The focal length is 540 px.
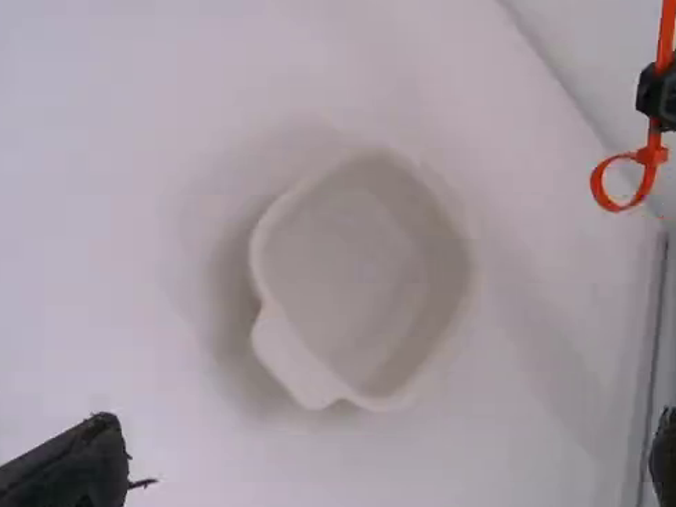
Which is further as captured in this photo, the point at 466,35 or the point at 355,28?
the point at 466,35

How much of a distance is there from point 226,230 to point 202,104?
0.10m

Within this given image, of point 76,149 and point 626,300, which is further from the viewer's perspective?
point 626,300

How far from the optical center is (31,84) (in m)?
0.31

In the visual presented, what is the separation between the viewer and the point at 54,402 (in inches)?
9.90

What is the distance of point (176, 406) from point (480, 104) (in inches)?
19.93

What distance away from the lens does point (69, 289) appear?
275 mm

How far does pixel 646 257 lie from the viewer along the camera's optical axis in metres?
0.77

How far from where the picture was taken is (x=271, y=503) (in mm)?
289

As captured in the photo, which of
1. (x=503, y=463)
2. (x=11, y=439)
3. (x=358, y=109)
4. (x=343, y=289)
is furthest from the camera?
(x=358, y=109)

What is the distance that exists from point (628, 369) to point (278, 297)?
45.0 centimetres

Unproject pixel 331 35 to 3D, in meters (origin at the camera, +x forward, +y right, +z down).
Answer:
(0.506, -0.006, -0.206)

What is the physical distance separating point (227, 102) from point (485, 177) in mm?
298

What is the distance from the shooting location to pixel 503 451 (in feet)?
1.34

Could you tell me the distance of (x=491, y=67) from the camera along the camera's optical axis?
27.79 inches

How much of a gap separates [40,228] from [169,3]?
208 mm

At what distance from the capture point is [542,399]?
46.4cm

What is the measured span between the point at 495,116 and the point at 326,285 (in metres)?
0.39

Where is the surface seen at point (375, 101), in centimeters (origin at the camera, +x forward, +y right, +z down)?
(50.3, 3.6, -14.3)

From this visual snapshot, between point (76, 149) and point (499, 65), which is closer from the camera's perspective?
point (76, 149)

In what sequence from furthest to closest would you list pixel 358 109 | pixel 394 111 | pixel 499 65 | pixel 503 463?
pixel 499 65
pixel 394 111
pixel 358 109
pixel 503 463

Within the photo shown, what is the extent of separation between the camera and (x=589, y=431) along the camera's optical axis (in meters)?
0.49

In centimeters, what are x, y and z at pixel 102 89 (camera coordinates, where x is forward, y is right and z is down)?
(33.4, -14.0, -9.9)
